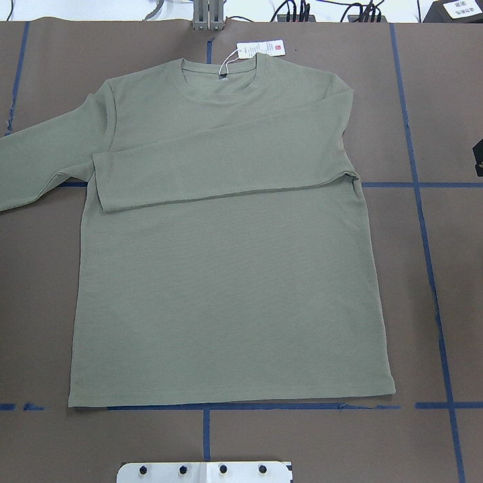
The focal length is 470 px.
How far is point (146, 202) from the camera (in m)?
0.881
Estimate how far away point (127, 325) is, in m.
0.801
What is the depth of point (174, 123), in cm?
94.3
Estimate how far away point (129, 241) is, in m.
0.854
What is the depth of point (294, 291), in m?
0.824
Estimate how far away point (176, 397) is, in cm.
75.7
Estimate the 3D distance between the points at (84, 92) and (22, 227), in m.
0.314
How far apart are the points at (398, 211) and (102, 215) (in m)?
0.556
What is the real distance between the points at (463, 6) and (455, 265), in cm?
67.7
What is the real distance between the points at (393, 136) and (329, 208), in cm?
21.4
